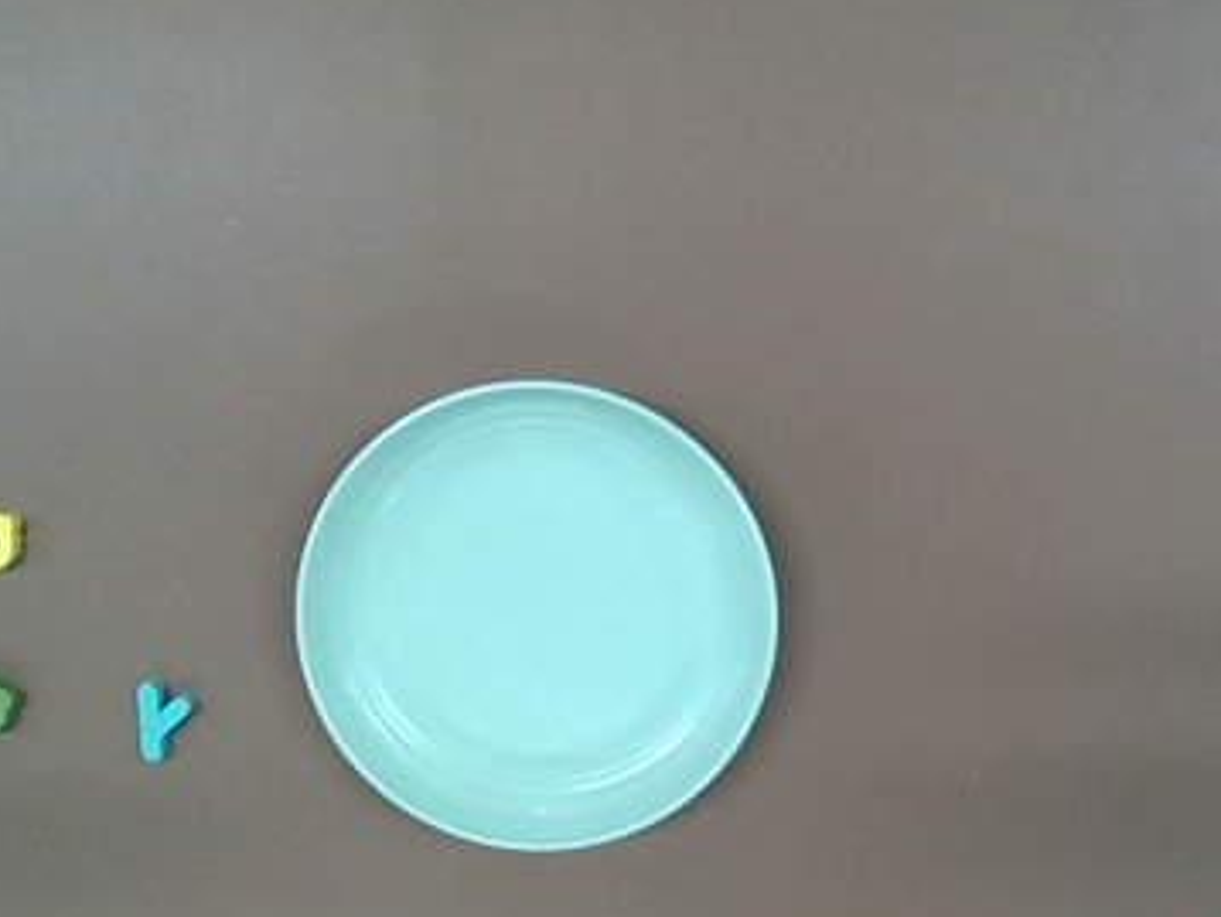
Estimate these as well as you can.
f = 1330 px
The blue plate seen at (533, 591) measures 19.8 centimeters across.
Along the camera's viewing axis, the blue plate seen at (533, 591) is 56.4 centimeters out.
